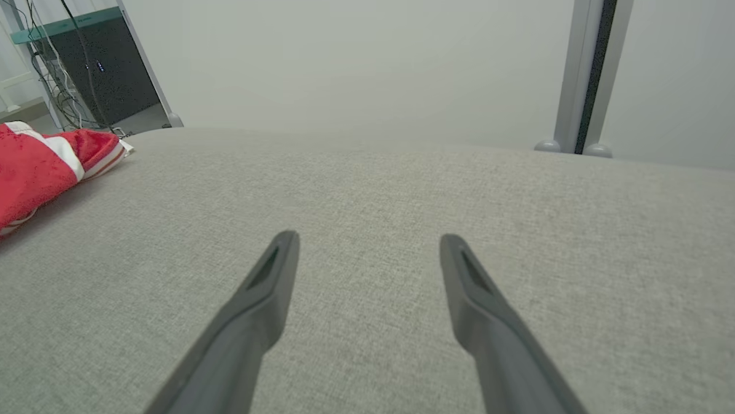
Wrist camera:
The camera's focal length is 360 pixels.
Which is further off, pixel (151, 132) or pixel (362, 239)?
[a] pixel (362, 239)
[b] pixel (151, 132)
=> [b]
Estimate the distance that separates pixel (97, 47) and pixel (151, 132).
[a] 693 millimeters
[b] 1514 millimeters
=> [b]
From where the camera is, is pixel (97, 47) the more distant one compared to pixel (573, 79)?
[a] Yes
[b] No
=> [a]
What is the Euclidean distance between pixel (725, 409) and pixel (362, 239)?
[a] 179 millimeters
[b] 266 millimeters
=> [a]
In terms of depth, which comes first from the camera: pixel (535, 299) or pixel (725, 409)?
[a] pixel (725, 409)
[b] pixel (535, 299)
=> [a]
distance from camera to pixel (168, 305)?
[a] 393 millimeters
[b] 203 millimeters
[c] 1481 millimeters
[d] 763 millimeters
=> [b]
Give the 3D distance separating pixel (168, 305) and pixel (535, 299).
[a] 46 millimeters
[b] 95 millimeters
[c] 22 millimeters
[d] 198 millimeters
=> [d]
